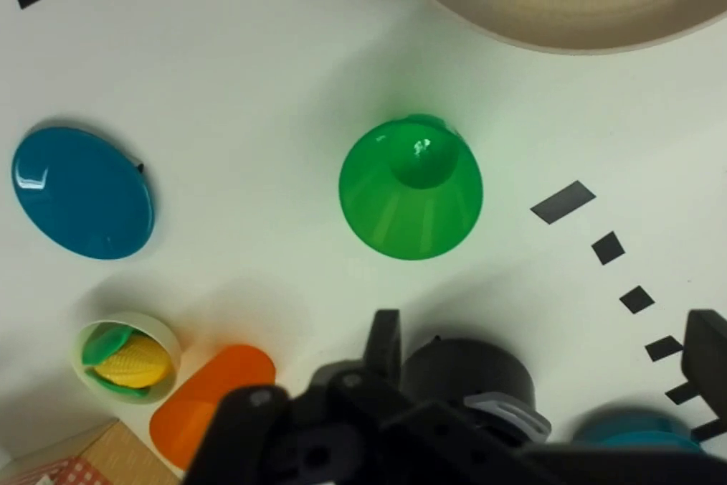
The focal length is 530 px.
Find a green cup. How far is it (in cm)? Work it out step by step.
Position in the image: (411, 215)
Endpoints: (384, 122), (437, 255)
Size in the image = sqrt((437 - 384)**2 + (255 - 122)**2) = 143 px
Actual size ~ 8.5 cm
Distance from the camera = focal length * actual size / size in the image = 530 * 8.5 / 143 = 31.5 cm
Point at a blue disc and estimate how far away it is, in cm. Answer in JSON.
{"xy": [84, 193], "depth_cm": 36.4}
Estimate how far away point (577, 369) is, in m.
0.429
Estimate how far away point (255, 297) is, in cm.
40.8
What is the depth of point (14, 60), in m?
0.329
